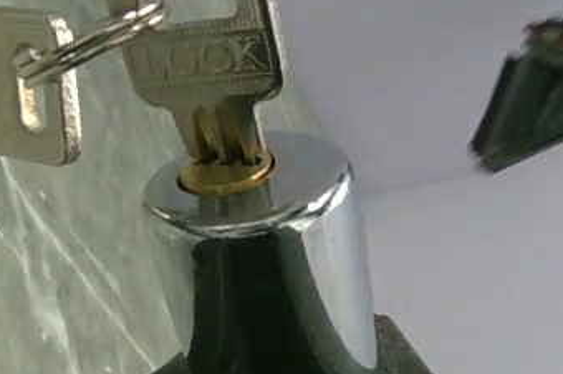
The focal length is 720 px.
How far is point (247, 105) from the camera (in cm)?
8.2
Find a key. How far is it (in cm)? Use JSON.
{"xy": [206, 65], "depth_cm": 8.0}
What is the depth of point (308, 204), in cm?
8.2
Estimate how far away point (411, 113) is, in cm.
74.3
